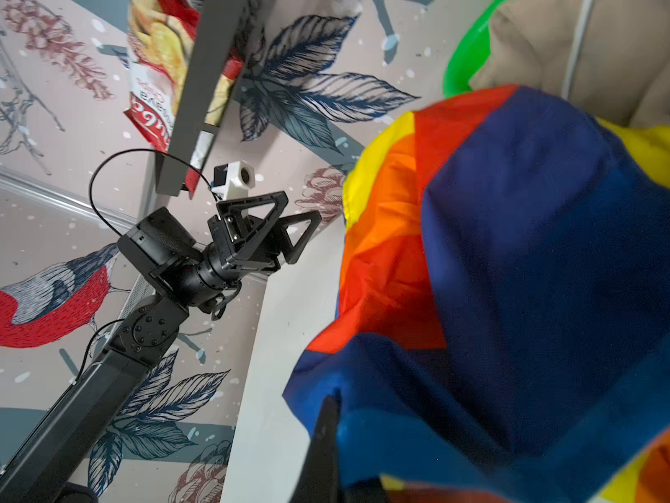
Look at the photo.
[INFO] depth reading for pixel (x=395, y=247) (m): 0.160
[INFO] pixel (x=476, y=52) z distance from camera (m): 0.359
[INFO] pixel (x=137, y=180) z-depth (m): 0.741
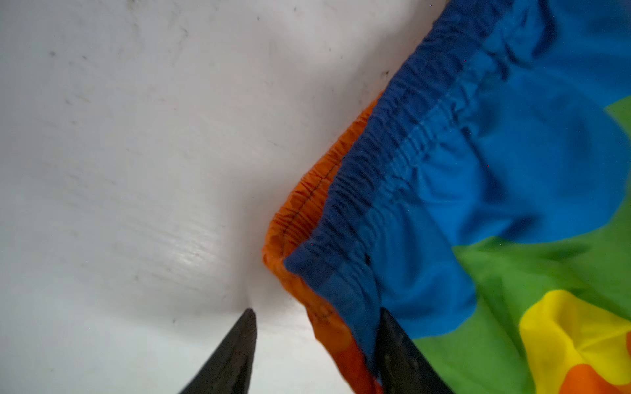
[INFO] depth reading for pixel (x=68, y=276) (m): 0.088
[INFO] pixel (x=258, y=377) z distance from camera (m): 0.111
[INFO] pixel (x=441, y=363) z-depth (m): 0.121
